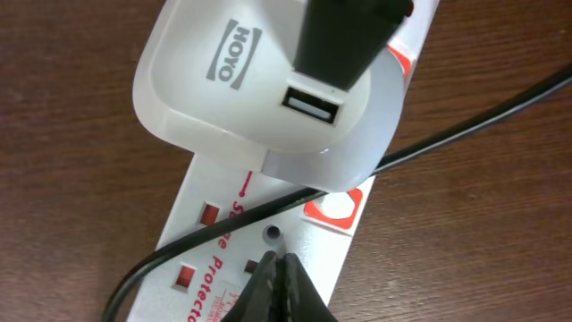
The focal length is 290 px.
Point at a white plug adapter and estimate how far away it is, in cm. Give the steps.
Pixel: (227, 103)
Endpoints: (148, 41), (395, 128)
Size in the image = sqrt((395 - 148)^2 + (128 - 41)^2) = 262 px
Actual size ≈ 6.5 cm
Depth = focal length * actual size / size in the image = 290 * 6.5 / 262 = 7.2 cm
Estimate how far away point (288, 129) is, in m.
0.068
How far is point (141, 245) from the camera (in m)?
0.123
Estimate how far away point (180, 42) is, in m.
0.067
